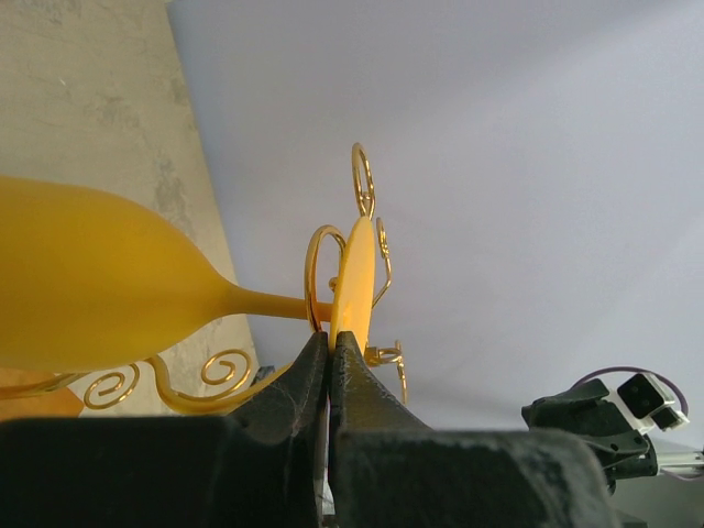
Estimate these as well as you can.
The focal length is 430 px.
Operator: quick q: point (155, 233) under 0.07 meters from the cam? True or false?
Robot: false
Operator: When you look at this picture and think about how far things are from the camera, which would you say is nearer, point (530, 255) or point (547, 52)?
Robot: point (547, 52)
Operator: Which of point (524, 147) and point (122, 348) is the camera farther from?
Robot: point (524, 147)
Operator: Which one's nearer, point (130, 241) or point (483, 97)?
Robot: point (130, 241)
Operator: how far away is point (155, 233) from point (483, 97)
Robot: 0.680 meters
